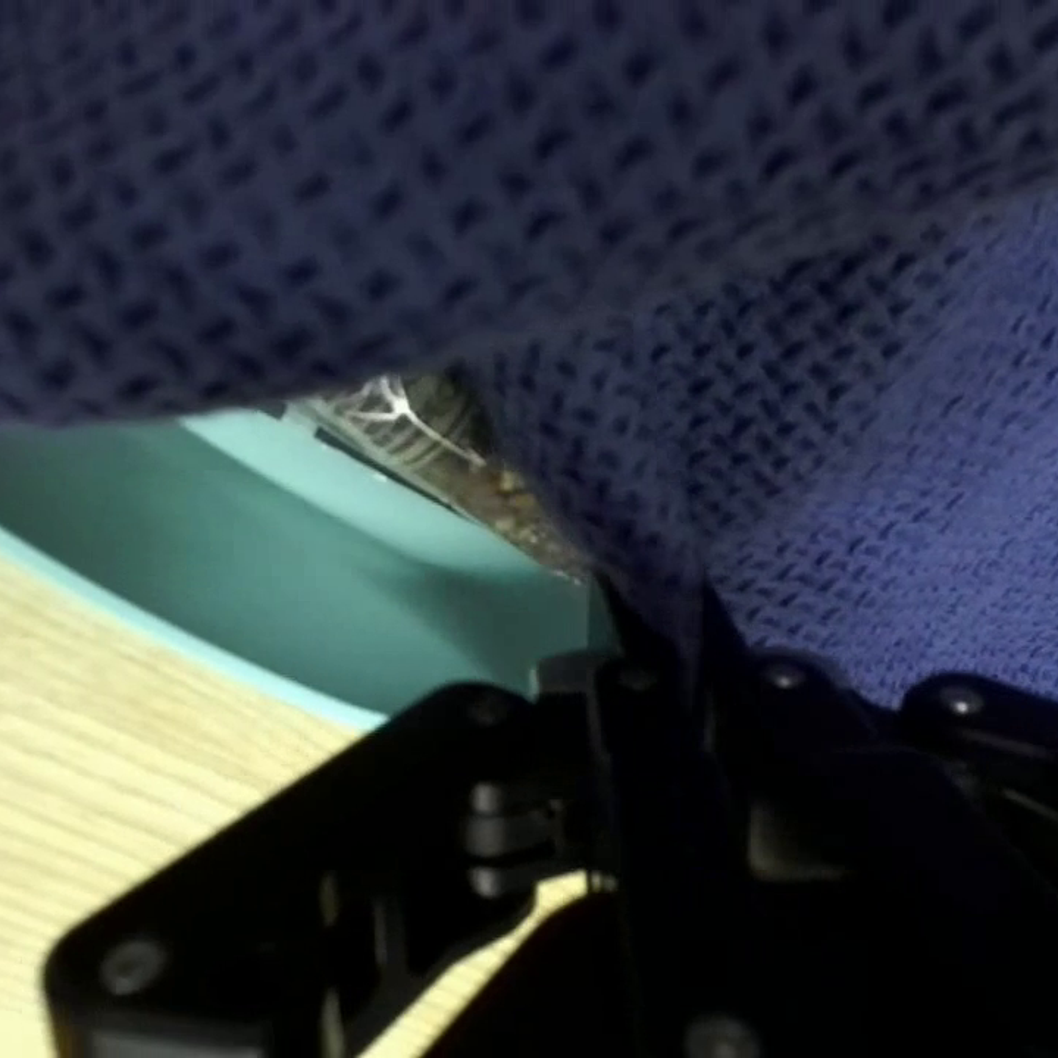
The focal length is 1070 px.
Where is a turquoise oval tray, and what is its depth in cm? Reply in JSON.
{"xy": [269, 572], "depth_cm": 18.6}
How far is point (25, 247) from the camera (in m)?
0.09
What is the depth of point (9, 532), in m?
0.15
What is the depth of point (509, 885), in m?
0.12
